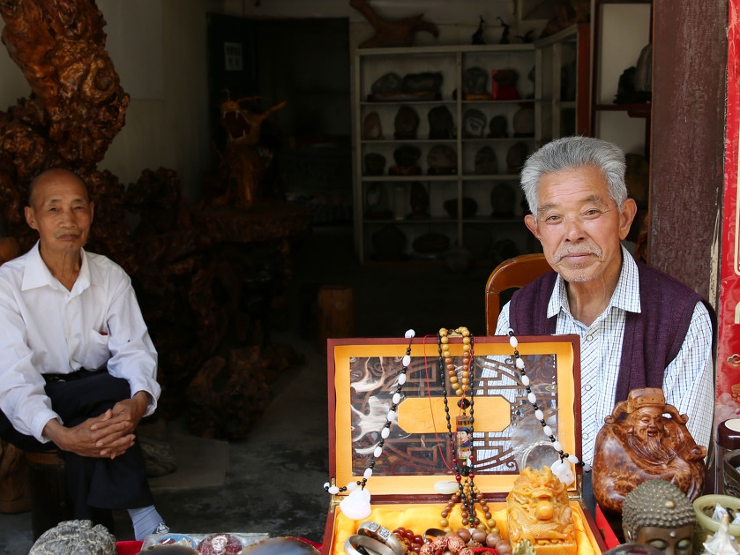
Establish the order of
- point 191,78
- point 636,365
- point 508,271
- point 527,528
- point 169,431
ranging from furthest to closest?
point 191,78 → point 169,431 → point 508,271 → point 636,365 → point 527,528

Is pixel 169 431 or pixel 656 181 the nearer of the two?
pixel 656 181

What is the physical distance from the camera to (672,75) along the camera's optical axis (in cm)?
233

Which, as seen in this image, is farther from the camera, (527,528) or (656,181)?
(656,181)

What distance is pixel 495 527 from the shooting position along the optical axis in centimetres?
118

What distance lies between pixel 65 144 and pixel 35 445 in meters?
1.22

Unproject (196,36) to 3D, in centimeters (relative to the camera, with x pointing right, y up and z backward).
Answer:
(-148, 206, -640)

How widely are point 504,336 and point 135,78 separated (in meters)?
4.10

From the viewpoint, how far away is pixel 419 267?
754 centimetres

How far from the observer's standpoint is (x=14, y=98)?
129 inches

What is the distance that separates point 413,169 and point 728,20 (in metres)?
5.41

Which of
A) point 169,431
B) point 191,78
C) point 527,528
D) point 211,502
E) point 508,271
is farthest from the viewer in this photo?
point 191,78

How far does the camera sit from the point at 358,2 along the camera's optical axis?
23.5 feet

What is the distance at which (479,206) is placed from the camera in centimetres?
789

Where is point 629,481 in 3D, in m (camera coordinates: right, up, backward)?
(0.39, -0.31, -1.14)

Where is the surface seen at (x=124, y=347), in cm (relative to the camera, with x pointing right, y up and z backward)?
(-83, -23, -259)

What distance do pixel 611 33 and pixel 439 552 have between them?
3.79 metres

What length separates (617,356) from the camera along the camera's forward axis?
1.70m

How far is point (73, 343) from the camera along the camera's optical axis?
257cm

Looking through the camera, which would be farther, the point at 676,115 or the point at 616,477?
the point at 676,115

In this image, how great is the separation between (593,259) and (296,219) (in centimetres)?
342

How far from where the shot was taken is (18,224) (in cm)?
295

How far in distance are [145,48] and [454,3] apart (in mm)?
3650
